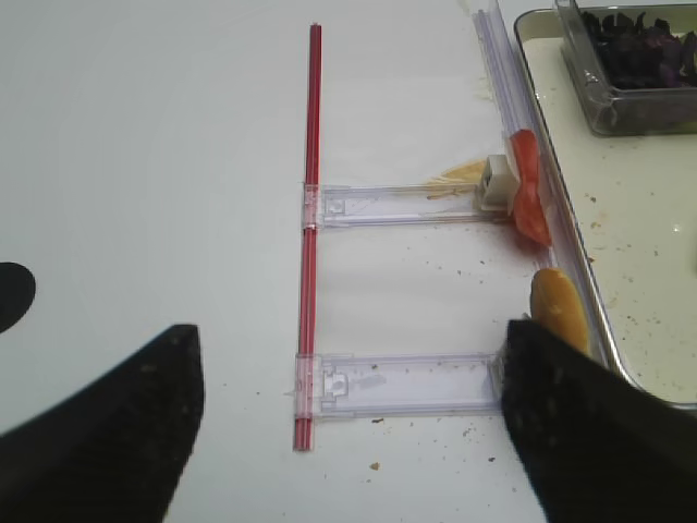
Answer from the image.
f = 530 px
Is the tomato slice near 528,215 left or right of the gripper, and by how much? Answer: 12 centimeters right
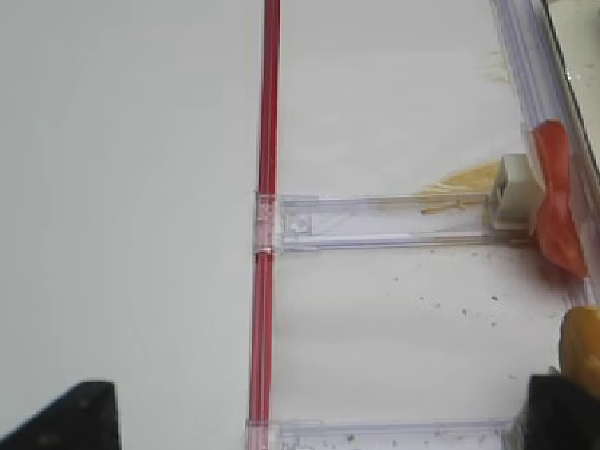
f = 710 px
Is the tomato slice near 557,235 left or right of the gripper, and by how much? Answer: 12 centimeters right
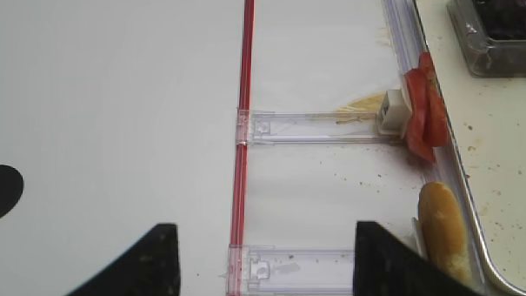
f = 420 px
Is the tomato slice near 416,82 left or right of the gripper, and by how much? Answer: 13 centimeters right
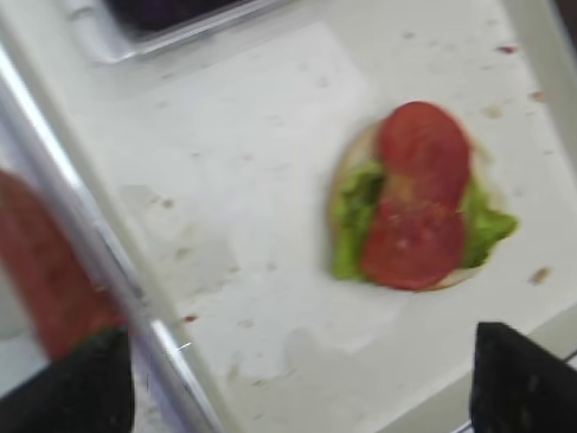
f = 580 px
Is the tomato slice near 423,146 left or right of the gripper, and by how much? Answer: 6 centimeters right
